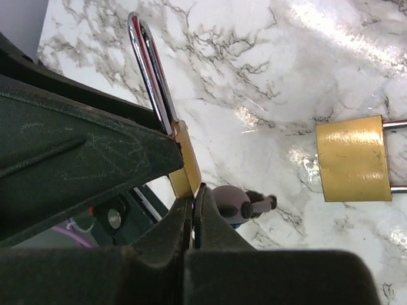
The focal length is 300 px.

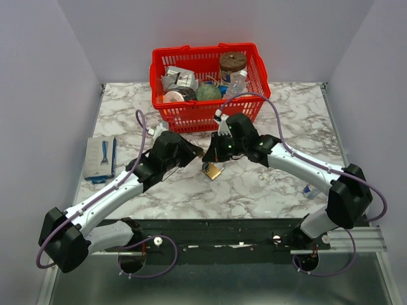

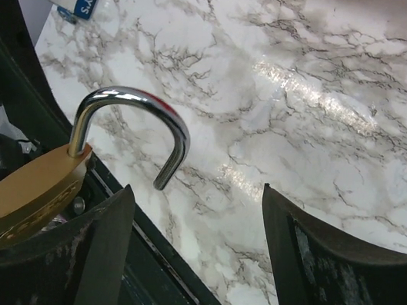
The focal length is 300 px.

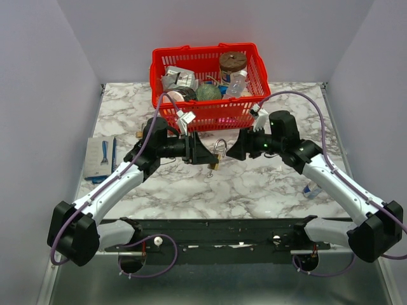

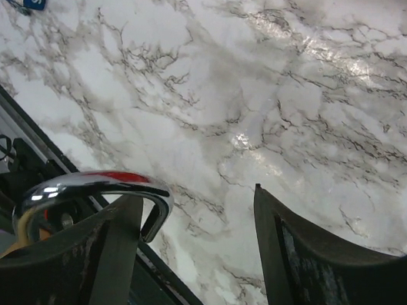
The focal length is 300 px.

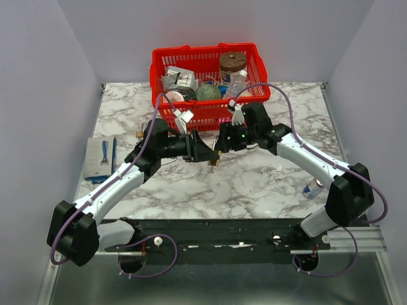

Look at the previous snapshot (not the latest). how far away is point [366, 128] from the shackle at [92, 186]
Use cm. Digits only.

22.7

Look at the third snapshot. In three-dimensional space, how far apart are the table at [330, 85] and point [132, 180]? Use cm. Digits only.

30.0

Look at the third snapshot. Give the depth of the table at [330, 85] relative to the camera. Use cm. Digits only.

31.0

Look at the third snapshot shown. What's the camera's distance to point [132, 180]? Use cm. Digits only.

45.4

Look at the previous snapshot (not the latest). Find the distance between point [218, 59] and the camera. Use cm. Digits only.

31.2

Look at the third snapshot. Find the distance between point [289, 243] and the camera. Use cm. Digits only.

9.7

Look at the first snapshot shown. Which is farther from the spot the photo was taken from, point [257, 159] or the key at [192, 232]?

point [257, 159]

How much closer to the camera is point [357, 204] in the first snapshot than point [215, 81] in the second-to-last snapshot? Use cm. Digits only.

6.6

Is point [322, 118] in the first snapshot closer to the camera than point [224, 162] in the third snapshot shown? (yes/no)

yes

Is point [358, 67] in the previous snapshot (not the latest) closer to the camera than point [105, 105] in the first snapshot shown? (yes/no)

no

